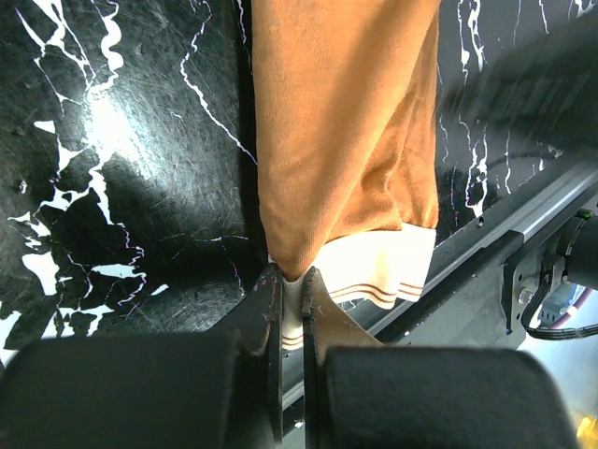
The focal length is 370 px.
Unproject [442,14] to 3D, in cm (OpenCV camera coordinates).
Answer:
(6.9, -10.4, 17.6)

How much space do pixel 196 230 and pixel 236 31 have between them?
0.230ft

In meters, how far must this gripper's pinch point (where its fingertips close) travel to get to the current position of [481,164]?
0.154

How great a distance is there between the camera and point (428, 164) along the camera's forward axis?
0.516 ft

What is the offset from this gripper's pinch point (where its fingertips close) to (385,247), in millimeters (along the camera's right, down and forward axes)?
(38, -11, 5)

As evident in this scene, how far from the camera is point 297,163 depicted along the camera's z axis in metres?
0.125

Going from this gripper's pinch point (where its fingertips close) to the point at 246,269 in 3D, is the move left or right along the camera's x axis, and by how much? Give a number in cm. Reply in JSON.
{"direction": "left", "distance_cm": 2.0}

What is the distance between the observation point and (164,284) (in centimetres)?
13.1

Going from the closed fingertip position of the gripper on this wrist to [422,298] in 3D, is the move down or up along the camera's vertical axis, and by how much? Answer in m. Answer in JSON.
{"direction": "down", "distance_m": 0.029}

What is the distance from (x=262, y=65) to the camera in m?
0.117

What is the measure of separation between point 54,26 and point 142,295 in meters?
0.083

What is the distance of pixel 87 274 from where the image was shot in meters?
0.115

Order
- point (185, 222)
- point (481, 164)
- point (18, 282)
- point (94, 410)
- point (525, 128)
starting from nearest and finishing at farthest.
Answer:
1. point (94, 410)
2. point (18, 282)
3. point (185, 222)
4. point (481, 164)
5. point (525, 128)

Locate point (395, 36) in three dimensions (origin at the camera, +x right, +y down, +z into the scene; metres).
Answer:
(0.034, -0.068, 0.129)

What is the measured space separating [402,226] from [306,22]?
0.086 m

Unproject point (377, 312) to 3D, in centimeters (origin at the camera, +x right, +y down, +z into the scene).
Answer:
(4.6, 5.1, 21.8)

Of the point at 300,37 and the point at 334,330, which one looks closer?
the point at 334,330

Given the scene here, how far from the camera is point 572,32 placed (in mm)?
253

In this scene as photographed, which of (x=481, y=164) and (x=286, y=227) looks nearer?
(x=286, y=227)

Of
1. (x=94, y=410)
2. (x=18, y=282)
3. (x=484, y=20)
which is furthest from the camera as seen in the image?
(x=484, y=20)

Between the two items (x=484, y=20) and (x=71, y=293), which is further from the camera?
(x=484, y=20)

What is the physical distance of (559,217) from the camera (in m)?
0.307

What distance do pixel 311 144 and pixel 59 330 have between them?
4.00 inches

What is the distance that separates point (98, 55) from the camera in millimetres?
102

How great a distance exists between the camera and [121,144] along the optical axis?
11.1 centimetres

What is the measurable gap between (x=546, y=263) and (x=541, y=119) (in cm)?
12.0

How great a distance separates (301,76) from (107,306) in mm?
100
